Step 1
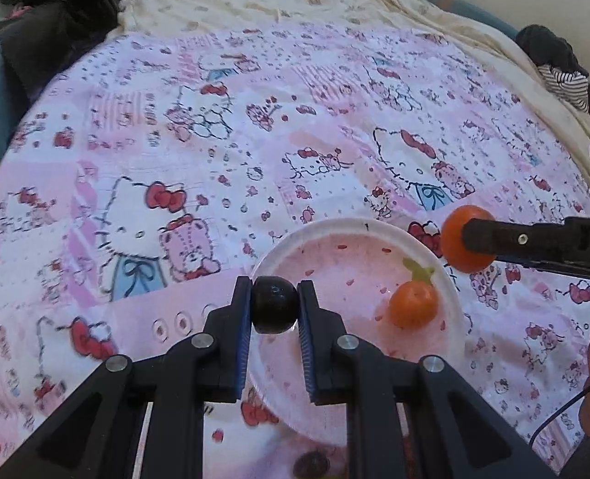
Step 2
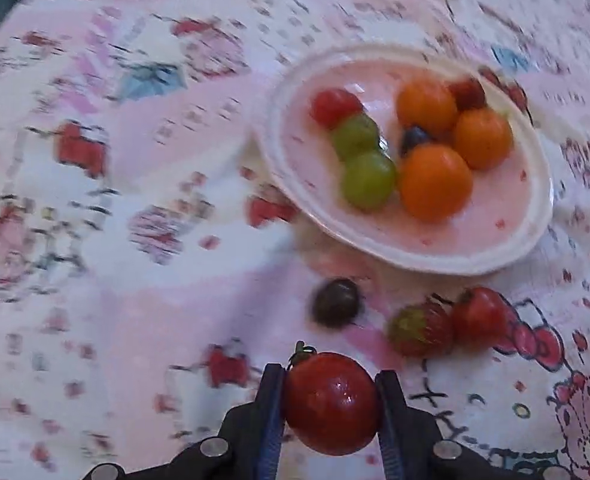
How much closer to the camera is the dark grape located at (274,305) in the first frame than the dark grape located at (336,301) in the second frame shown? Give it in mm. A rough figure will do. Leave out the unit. 61
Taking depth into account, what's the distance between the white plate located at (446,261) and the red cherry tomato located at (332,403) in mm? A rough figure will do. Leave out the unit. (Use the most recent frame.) 109
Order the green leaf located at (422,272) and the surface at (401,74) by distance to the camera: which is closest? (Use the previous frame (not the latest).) green leaf located at (422,272)
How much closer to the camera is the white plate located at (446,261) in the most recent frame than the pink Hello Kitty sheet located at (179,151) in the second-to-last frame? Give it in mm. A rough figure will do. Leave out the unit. 112
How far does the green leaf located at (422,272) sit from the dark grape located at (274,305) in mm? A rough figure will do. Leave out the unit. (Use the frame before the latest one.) 195
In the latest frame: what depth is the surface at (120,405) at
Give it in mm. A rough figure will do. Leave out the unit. 142
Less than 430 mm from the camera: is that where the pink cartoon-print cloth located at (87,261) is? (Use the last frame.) Yes
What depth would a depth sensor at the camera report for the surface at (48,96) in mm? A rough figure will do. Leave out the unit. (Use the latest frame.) 216
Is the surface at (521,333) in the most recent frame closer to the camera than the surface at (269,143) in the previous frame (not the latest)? Yes
